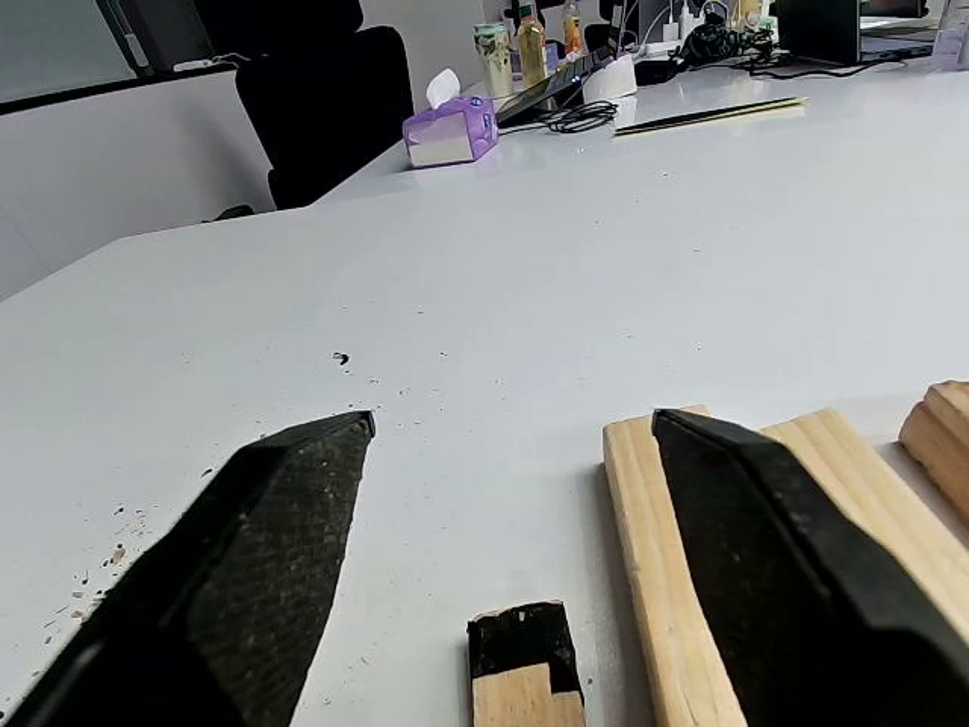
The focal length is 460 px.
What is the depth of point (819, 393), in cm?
18.4
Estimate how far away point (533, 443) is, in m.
0.186
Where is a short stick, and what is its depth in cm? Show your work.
Position in the image: (518, 676)
Edges: (470, 672), (574, 663)
Size in pixels = √((574 − 470)² + (672 − 663)²) = 104 px
True size ≈ 2.5 cm
Depth = focal length × true size ÷ size in pixels = 460 × 2.5 ÷ 104 = 11.1 cm
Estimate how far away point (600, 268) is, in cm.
31.0
